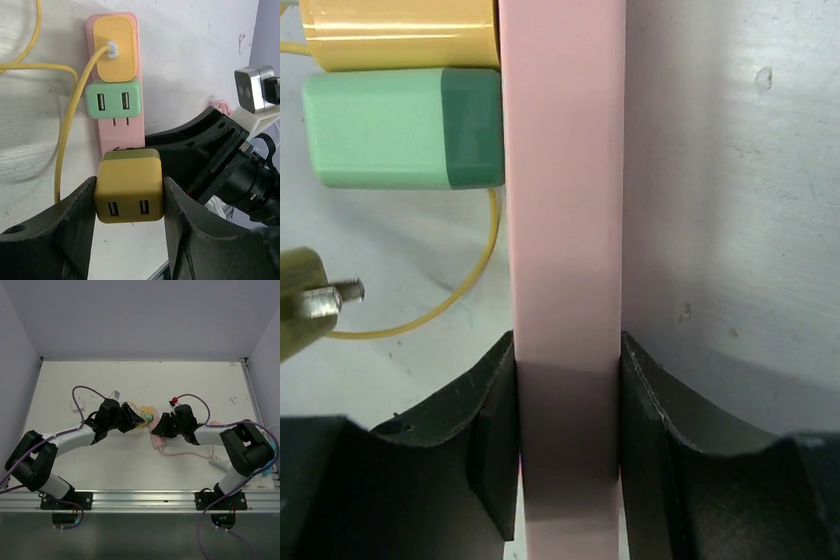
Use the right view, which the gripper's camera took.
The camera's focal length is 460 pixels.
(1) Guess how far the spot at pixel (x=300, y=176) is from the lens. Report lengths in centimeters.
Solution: 28.2 centimeters
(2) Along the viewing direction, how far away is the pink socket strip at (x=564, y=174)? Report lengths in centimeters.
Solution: 10.1 centimeters
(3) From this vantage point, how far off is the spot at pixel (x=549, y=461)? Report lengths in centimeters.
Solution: 12.0 centimeters
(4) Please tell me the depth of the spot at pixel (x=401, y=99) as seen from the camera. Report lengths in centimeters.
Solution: 10.2 centimeters
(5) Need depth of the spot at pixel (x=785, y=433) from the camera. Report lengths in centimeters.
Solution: 11.9 centimeters
